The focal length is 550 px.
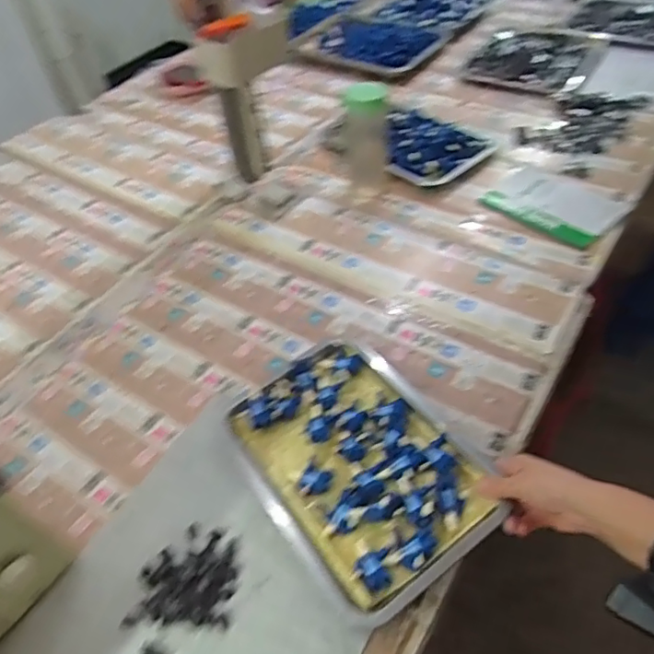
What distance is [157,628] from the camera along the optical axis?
0.53m

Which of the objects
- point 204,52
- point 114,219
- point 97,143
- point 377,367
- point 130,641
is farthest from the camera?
point 97,143

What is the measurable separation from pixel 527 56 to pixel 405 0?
0.40 metres

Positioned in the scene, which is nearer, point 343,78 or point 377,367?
point 377,367

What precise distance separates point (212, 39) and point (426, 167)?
16.34 inches

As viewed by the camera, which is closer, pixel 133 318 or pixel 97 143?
pixel 133 318

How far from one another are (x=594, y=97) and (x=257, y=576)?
107.0 cm

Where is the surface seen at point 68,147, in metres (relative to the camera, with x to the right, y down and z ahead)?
(-0.532, -0.369, 1.141)

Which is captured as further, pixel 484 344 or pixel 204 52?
pixel 204 52

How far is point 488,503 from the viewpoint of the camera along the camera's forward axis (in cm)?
55.5

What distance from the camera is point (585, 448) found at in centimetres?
125.7

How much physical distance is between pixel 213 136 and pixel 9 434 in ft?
2.34

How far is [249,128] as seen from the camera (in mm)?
924

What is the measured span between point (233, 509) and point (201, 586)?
0.08 meters

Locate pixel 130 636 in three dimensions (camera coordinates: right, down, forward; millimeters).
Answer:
(-189, 297, 533)

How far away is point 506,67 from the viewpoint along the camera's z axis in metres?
1.19

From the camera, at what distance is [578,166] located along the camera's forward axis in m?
0.97

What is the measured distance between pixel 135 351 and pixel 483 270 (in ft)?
1.66

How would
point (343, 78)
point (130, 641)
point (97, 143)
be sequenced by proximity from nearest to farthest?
point (130, 641) → point (97, 143) → point (343, 78)

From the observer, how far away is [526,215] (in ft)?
2.98

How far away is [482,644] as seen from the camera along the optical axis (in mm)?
1086

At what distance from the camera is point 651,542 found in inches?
17.28

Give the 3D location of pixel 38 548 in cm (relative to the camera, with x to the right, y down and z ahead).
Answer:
(-27.8, 21.3, 53.3)
